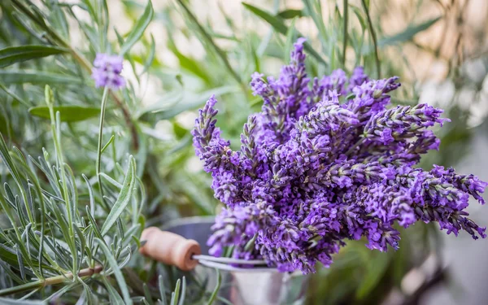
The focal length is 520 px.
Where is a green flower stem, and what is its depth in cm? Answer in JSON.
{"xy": [62, 174], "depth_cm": 27.1}
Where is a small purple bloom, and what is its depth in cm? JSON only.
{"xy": [108, 71], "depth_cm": 27.5}
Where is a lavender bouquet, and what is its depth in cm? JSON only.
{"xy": [328, 171], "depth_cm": 28.2}
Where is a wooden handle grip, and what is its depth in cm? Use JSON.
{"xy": [170, 248], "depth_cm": 34.9}
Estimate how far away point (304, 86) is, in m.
0.315
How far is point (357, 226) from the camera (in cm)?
27.7
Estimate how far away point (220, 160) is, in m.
0.277
